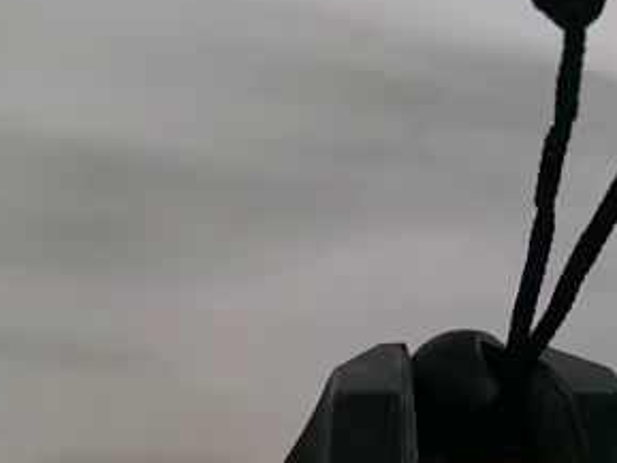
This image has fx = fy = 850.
what is distance of the spot at pixel (67, 327) to the camera

17.6 cm

Depth to the spot at pixel (327, 197), please.

23.5 cm

The spot at pixel (366, 402) and the spot at pixel (73, 280): which one is nearer to the camera?

The spot at pixel (366, 402)

How far back from the lens is the spot at pixel (613, 429)?

7.2 cm

